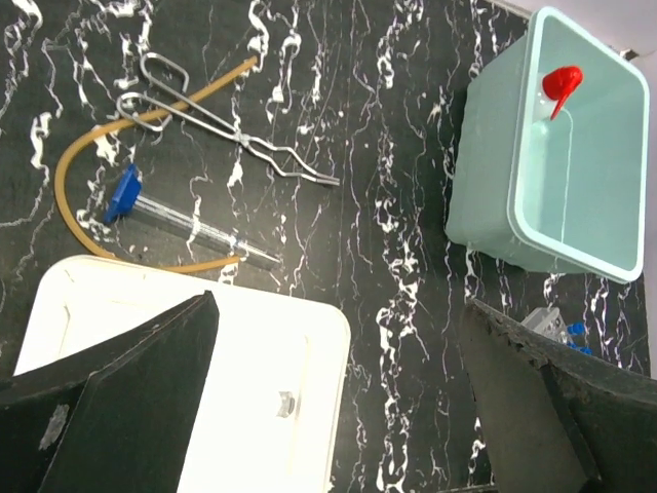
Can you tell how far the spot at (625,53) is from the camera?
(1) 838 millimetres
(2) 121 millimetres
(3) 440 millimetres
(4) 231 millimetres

(1) 838 millimetres

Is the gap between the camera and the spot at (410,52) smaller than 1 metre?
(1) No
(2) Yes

(2) Yes

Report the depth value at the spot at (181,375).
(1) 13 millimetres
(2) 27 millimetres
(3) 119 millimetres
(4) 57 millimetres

(3) 119 millimetres

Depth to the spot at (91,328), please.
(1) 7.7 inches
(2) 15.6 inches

(2) 15.6 inches

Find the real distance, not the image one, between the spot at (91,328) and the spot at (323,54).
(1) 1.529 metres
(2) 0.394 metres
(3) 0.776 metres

(2) 0.394 metres

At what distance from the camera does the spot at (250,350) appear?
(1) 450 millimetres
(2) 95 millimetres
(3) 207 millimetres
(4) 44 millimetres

(1) 450 millimetres

